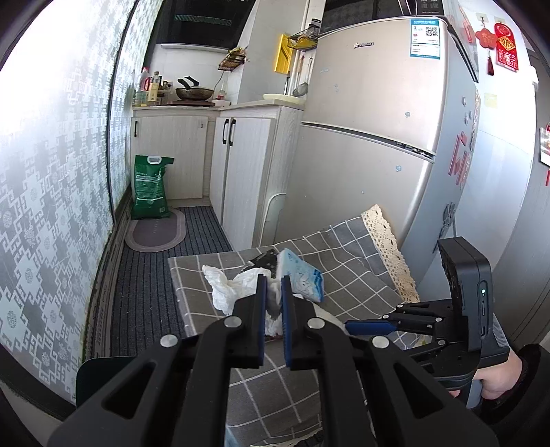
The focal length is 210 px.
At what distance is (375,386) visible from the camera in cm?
4.9

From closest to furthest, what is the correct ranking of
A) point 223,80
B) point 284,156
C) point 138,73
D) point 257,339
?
point 257,339 → point 284,156 → point 138,73 → point 223,80

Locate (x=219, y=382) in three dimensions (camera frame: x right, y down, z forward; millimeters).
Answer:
(-16, 46, 50)

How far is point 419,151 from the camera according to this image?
0.28 m

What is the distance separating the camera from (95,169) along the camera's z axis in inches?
22.57

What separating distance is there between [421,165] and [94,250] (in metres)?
0.96

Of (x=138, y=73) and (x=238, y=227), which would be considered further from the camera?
(x=138, y=73)

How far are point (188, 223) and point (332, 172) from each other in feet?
3.49

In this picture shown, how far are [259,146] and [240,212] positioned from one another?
30.6cm

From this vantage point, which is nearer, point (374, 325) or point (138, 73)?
point (374, 325)

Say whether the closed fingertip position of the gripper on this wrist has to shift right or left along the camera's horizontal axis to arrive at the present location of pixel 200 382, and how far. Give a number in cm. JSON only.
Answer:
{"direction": "left", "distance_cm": 2.2}

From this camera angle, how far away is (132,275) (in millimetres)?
778

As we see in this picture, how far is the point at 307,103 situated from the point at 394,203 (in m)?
0.39

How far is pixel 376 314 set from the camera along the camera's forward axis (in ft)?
0.80

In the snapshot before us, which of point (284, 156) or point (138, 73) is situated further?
point (138, 73)

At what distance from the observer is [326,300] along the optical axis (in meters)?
0.28

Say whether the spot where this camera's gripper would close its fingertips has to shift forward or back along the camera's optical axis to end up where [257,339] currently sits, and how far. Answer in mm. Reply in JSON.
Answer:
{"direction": "back", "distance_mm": 57}

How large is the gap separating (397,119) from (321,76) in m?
0.28

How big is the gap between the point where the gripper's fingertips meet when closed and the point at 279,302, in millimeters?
19

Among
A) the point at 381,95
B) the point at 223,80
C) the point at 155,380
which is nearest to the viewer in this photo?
the point at 155,380

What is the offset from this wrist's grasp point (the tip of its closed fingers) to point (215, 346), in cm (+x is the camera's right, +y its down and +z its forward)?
(-2.0, 0.7, -6.6)

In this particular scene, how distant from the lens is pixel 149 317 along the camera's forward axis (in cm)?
62.5

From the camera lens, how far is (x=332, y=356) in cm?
5.8

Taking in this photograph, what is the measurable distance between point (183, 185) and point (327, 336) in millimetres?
1499

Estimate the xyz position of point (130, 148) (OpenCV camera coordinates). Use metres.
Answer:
(-0.922, -0.514, 1.070)

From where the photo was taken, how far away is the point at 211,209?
59.51 inches

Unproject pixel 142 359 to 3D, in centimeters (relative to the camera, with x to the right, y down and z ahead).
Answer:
(-4.7, 4.7, 5.4)
